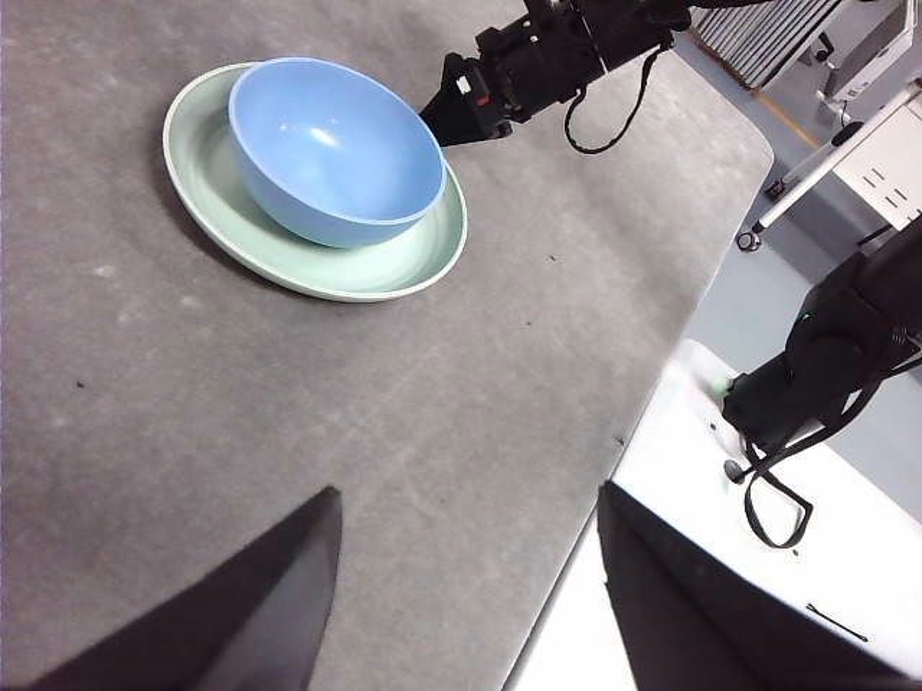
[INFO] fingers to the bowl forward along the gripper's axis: 38.4 cm
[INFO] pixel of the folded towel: not visible
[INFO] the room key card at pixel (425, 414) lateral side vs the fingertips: not in the image
